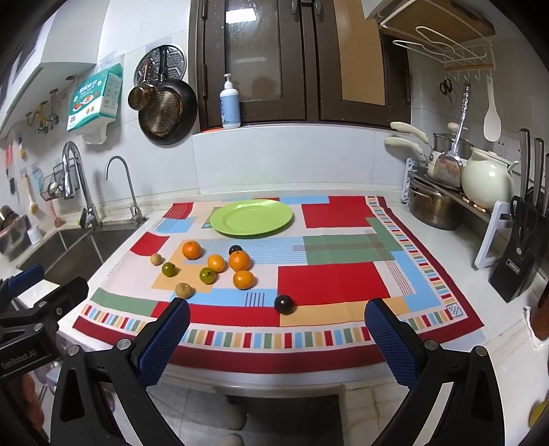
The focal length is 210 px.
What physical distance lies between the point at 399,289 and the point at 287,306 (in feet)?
0.655

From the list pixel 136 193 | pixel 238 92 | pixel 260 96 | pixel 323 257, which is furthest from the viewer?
pixel 136 193

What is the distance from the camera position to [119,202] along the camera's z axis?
0.686m

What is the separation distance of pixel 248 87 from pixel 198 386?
2.542 feet

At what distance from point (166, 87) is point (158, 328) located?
0.684 meters

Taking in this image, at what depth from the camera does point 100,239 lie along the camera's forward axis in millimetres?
627

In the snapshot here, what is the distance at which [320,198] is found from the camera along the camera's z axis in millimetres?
653

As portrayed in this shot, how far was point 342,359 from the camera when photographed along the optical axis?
22.0 centimetres

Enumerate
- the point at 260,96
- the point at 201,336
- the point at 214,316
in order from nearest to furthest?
the point at 201,336 < the point at 214,316 < the point at 260,96

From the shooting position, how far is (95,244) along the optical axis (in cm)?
63.4

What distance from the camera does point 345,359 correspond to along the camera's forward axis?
219 mm

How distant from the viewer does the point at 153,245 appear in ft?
1.547

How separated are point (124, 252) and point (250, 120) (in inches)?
21.75

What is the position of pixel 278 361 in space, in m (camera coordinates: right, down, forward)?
(0.001, 0.152, 0.224)

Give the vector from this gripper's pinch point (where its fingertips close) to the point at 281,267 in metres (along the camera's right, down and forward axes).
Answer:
(0.006, 0.022, 0.258)

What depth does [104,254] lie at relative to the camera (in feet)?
2.038

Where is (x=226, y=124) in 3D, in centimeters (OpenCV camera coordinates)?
(-15.7, -34.4, 57.6)

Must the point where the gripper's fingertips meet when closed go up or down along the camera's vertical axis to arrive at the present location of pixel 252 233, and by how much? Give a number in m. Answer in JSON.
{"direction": "up", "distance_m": 0.042}

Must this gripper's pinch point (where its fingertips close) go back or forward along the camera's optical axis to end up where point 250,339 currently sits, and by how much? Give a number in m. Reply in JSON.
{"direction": "forward", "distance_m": 0.125}

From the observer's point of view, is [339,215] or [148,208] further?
[148,208]

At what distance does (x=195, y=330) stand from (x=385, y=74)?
35.42 inches

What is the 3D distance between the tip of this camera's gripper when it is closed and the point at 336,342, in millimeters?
170

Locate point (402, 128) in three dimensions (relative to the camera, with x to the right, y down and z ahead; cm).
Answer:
(37.0, -31.9, 48.6)

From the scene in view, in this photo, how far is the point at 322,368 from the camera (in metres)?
0.211

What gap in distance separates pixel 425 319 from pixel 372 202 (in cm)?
45.7

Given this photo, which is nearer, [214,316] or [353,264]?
[214,316]
